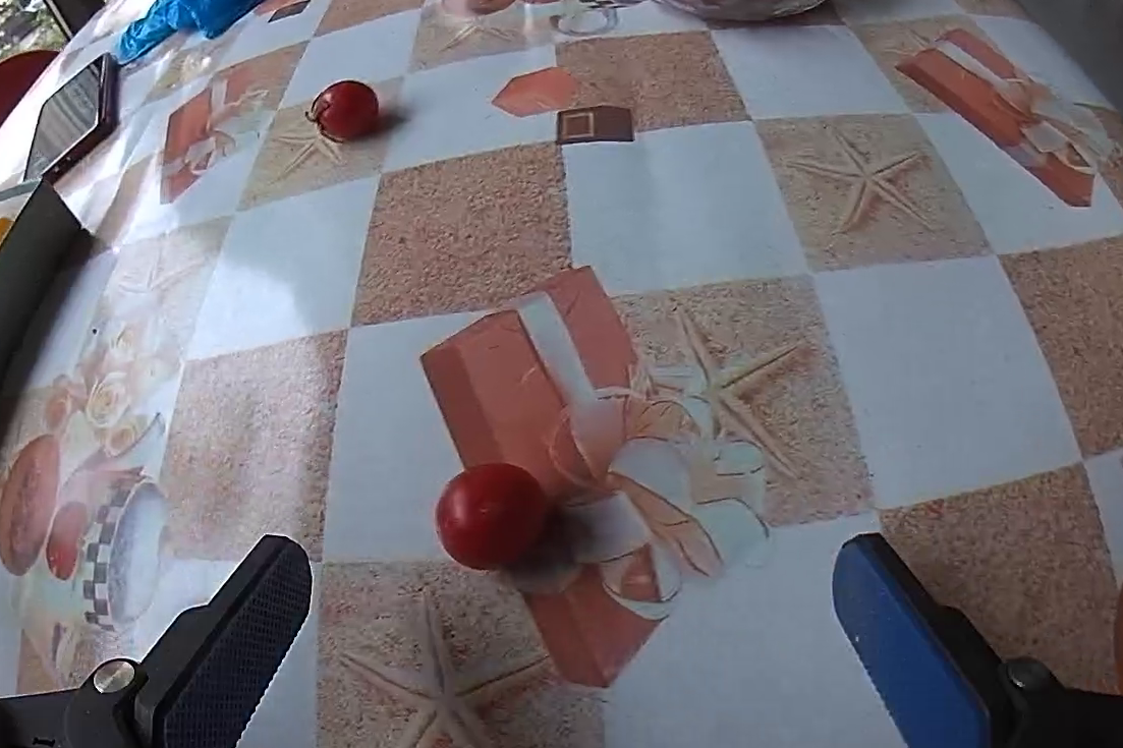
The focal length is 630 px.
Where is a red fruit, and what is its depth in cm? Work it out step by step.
Position in the image: (491, 513)
Edge pixels: (455, 560), (535, 479)
Size in pixels = √((535 - 455)² + (560 - 479)²) = 114 px
True size ≈ 2.3 cm
Distance = focal length × true size / size in pixels = 630 × 2.3 / 114 = 12.7 cm
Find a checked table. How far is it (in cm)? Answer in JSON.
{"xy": [685, 197], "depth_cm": 17.8}
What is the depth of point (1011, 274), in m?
0.148
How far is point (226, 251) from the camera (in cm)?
19.9
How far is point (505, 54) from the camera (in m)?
0.234
